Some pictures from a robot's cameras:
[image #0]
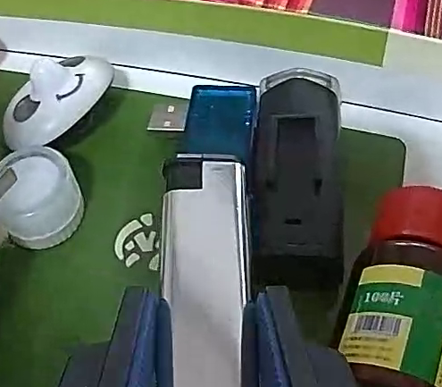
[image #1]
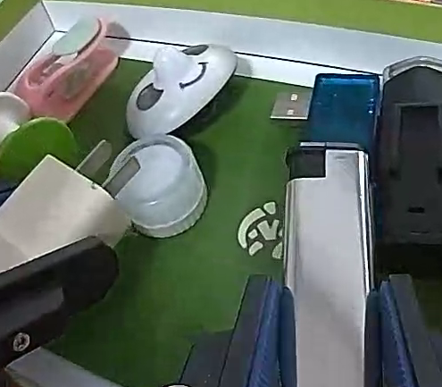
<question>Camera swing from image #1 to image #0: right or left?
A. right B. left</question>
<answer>A.</answer>
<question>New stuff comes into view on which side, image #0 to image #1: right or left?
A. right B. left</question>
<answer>B.</answer>
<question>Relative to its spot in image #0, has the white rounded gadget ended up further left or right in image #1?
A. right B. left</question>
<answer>A.</answer>
